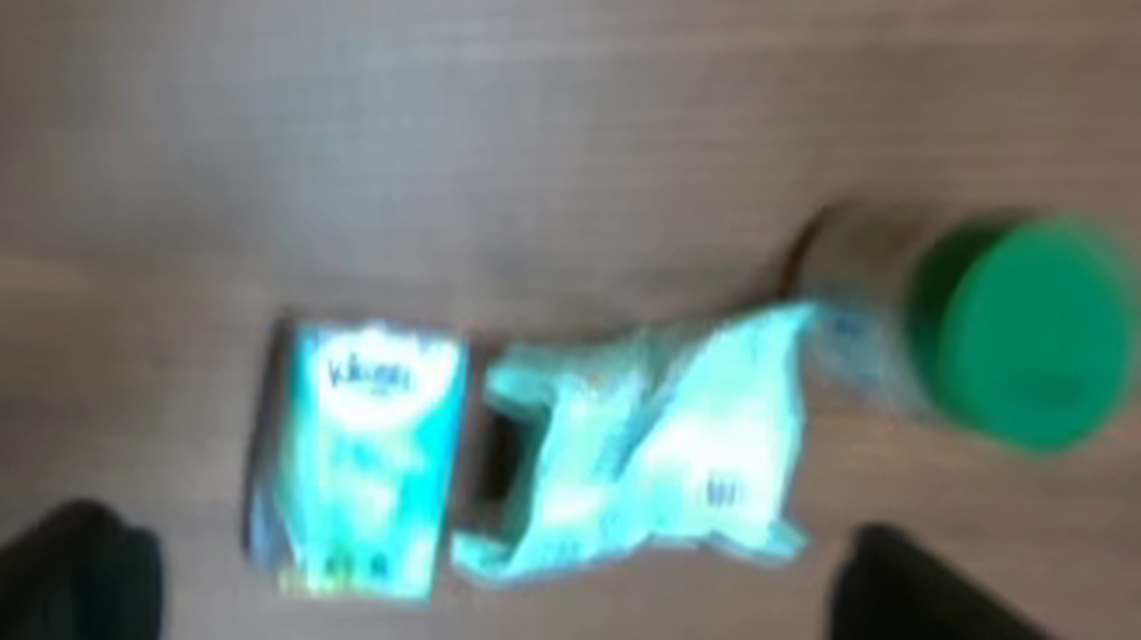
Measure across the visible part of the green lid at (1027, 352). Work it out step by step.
Actual size ≈ 6.4 cm
Endpoints: (1027, 218), (1027, 449)
Apparent size = 449 − 218 = 231 px
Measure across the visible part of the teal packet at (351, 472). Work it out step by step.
Actual size ≈ 7.7 cm
Endpoints: (331, 596), (377, 323)
Apparent size = √((377 − 331)² + (596 − 323)²) = 277 px
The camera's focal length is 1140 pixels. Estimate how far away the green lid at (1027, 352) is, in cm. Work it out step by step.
Depth = focal length × actual size / apparent size = 1140 × 6.4 / 231 = 31.6 cm
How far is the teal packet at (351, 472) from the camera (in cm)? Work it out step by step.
Depth = focal length × actual size / apparent size = 1140 × 7.7 / 277 = 31.7 cm
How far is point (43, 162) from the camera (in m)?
0.32
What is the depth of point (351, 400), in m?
0.32
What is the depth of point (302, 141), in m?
0.34
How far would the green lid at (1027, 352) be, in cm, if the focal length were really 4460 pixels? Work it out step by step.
Depth = focal length × actual size / apparent size = 4460 × 6.4 / 231 = 123.6 cm
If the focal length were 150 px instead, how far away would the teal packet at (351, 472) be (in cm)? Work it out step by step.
Depth = focal length × actual size / apparent size = 150 × 7.7 / 277 = 4.2 cm
